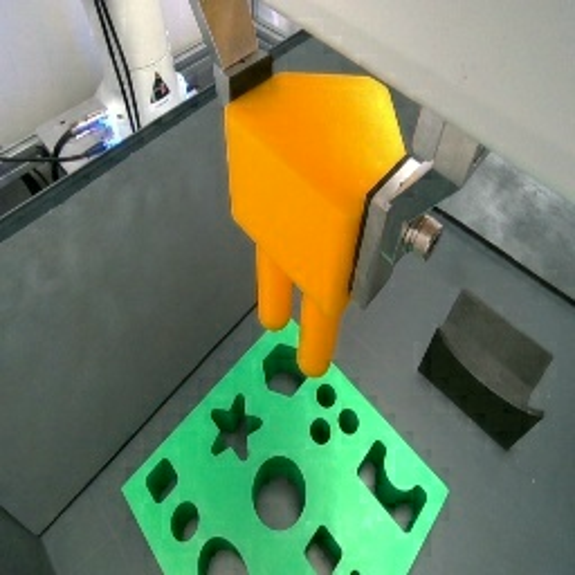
the surface at 360,290 depth estimate:
126 millimeters
camera-nearest of the surface at 497,212 and the surface at 133,306:
the surface at 133,306
true distance the surface at 497,212 to the surface at 16,423:
665 millimeters
the surface at 304,124 camera distance:
130 millimeters
depth at the surface at 268,75:
144 millimeters
the surface at 16,423 observed depth:
351 millimeters
depth reading for the surface at 344,338:
482 millimeters
